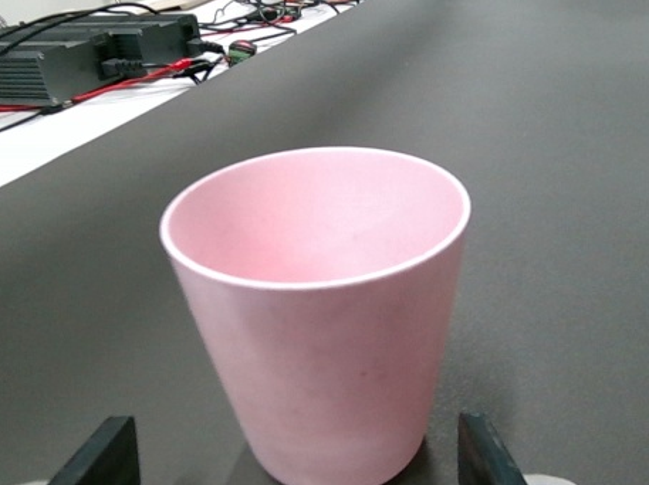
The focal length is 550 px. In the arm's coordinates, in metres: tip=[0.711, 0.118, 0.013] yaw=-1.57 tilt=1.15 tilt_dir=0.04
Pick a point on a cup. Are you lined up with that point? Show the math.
Cup: at (320, 309)
Spot straight below the gripper: (303, 467)
Offset right in the picture: about 0.013 m
Offset up in the picture: about -0.023 m (measured parallel to the ground, though from here the point appears above the landing spot)
Picture right, in the arm's axes = (cos(yaw), sin(yaw)) = (cos(-1.57), sin(-1.57)) = (0.001, -1.000)
Picture up, in the arm's axes = (-sin(yaw), cos(yaw)) = (1.000, 0.001)
Move = offset right * picture right + offset up * picture up = 0.013 * (0.001, -1.000) + (-0.023) * (1.000, 0.001) = (-0.023, -0.013) m
Goal = tip + move = (0.711, 0.118) + (-0.023, -0.013) = (0.688, 0.105) m
Distance to move = sqrt((-0.023)^2 + (-0.013)^2) = 0.026 m
Lined up (within 0.02 m)? 0.026 >= 0.02, so no
